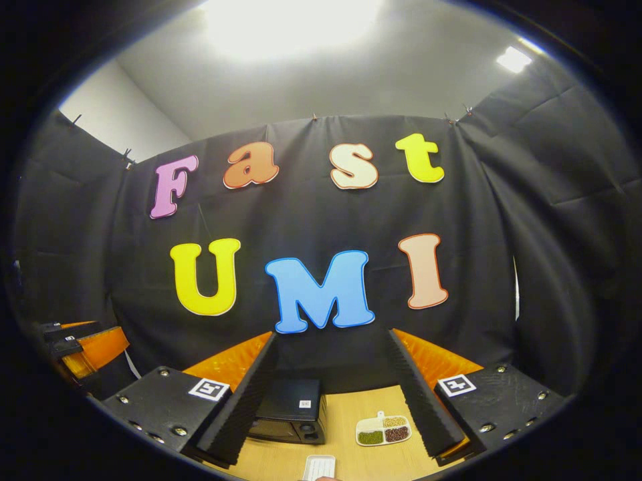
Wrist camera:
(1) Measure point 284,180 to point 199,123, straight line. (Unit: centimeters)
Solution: About 184.2 centimeters.
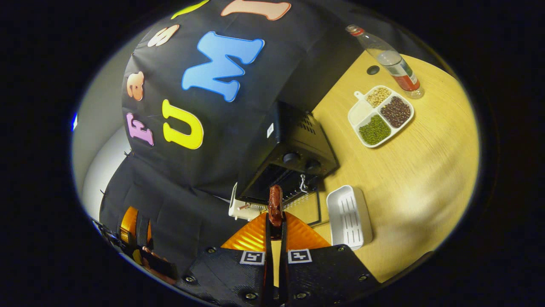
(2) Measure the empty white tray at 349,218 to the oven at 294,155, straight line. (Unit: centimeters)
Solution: About 19.6 centimeters.
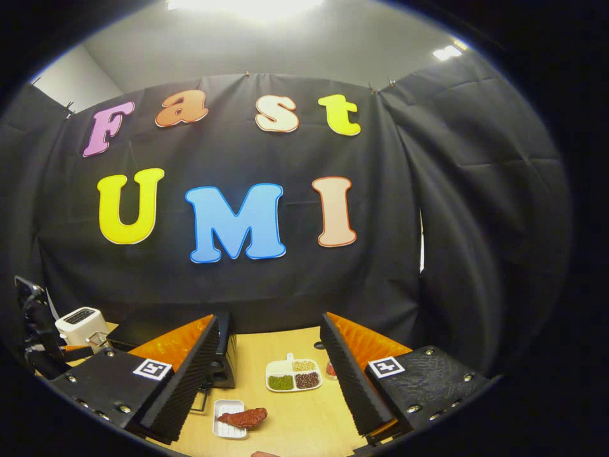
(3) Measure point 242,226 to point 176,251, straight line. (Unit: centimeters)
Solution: About 26.1 centimeters.
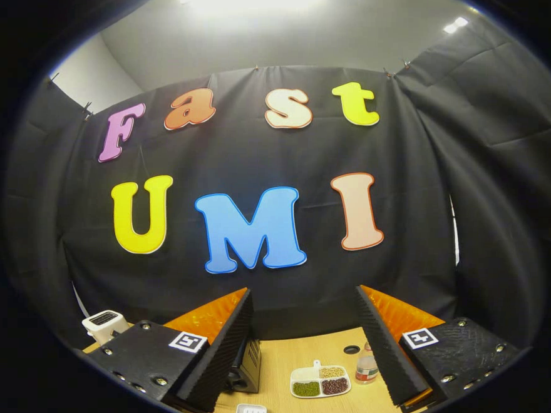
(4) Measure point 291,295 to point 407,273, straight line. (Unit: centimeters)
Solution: About 45.1 centimeters.
